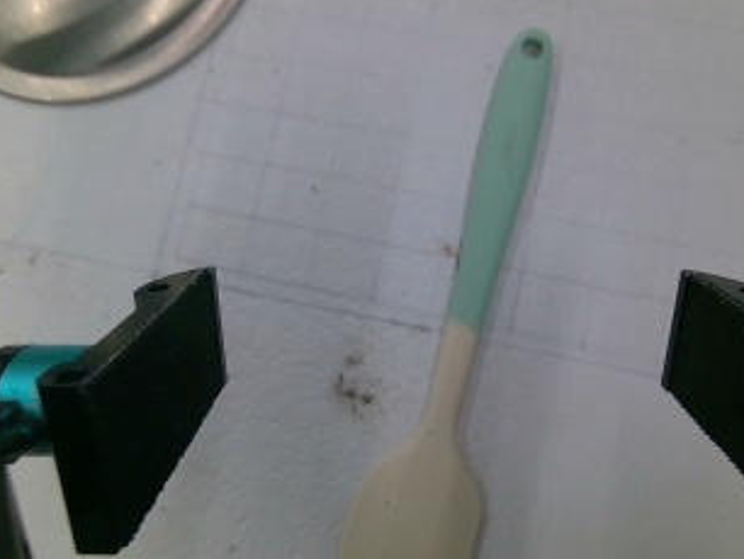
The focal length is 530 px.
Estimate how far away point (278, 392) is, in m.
0.180
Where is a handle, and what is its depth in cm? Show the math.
Location: (511, 130)
Opposite edges: (463, 321), (536, 31)
Size in pixels = sqrt((536 - 463)^2 + (321 - 31)^2) = 299 px
Real size: about 10.6 cm
Depth = focal length * real size / size in pixels = 530 * 10.6 / 299 = 18.8 cm
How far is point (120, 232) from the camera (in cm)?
19.0
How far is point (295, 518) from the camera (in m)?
0.175
